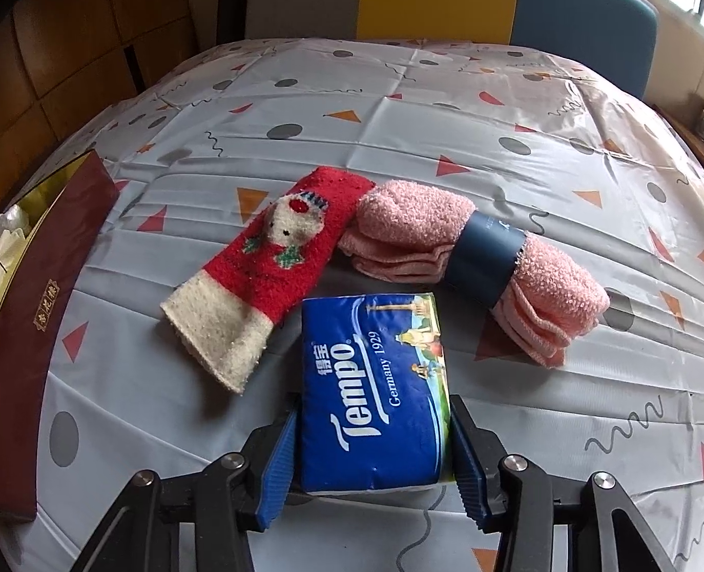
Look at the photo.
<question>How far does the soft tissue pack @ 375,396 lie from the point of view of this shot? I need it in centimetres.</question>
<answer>9.7 centimetres</answer>
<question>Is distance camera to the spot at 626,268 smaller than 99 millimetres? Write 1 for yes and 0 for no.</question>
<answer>0</answer>
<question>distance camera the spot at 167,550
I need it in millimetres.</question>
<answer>45 millimetres</answer>
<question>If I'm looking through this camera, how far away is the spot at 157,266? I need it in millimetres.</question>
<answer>163 millimetres</answer>
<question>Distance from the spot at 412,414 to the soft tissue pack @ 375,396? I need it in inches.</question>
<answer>0.5 inches</answer>
